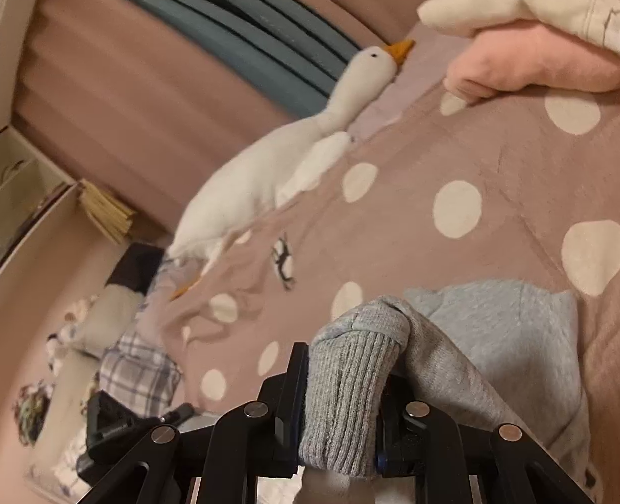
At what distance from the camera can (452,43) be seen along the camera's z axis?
20.43 inches

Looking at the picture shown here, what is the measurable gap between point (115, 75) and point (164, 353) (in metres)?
1.23

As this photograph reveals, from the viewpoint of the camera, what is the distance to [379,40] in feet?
2.87

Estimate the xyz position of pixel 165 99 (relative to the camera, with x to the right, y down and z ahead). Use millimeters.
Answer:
(-636, -666, 1126)

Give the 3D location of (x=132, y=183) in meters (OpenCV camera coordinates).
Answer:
(-0.973, -0.388, 1.470)

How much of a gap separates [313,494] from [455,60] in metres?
0.41

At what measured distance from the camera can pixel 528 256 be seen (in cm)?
22.5

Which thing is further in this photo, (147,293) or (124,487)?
(147,293)

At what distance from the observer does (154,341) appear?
1.03 m

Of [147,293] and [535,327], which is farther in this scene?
[147,293]

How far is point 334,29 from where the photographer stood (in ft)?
2.90

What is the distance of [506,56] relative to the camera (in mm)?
231

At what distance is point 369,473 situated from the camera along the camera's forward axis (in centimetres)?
6.5

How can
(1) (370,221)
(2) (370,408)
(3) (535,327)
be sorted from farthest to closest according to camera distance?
(1) (370,221) → (3) (535,327) → (2) (370,408)

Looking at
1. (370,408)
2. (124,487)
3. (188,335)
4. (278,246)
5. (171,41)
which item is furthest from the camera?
(171,41)

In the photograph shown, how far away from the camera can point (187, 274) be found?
1.15 m

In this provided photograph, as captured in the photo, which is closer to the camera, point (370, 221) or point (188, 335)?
point (370, 221)

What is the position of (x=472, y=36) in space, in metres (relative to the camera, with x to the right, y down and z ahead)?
(0.194, -0.277, 0.278)

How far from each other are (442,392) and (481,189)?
0.29 meters

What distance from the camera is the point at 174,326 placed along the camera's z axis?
0.74 m

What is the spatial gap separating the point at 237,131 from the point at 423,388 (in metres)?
1.31

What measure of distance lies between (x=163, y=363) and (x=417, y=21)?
5.050ft

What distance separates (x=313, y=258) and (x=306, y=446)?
435 millimetres
